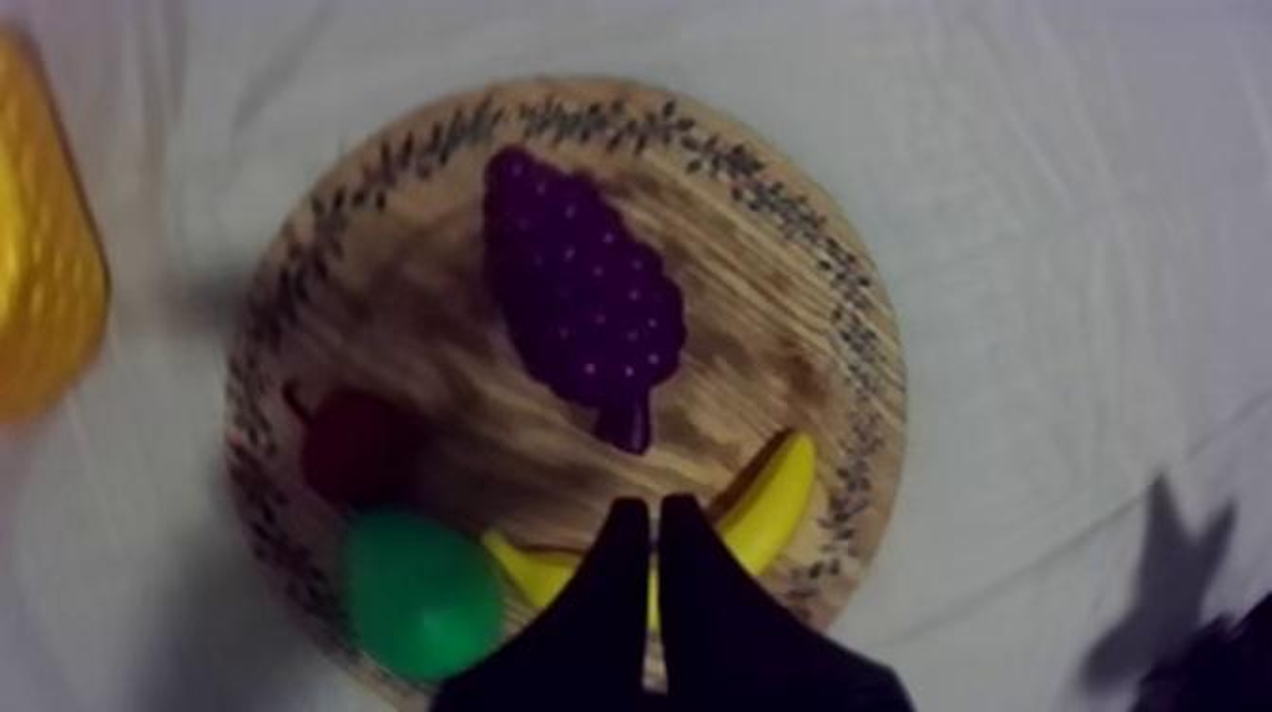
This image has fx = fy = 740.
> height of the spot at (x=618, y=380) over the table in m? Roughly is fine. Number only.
0.05
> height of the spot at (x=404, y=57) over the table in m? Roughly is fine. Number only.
0.00
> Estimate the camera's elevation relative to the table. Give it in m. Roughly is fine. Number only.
0.34
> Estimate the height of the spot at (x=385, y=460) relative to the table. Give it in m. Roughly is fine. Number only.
0.04
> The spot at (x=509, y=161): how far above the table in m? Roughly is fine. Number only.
0.03
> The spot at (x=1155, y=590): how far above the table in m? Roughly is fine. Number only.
0.00
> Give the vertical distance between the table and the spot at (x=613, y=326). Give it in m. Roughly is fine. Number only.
0.05
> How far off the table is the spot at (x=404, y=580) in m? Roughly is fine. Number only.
0.06
